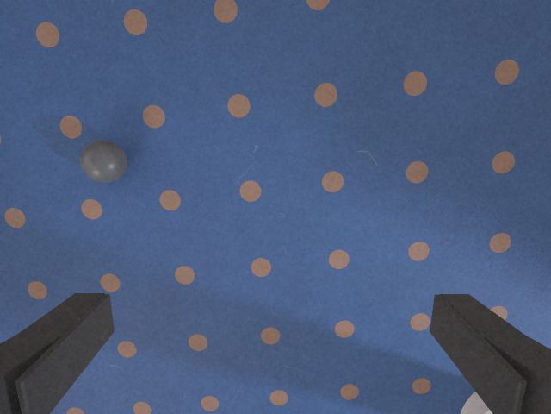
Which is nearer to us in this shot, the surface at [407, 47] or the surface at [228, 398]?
surface at [407, 47]

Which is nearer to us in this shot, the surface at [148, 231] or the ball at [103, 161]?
ball at [103, 161]

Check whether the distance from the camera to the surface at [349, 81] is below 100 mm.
no

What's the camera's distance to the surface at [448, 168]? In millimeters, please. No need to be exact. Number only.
215

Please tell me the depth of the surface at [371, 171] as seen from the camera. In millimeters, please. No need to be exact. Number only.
217

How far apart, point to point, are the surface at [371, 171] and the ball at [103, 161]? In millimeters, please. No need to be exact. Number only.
167

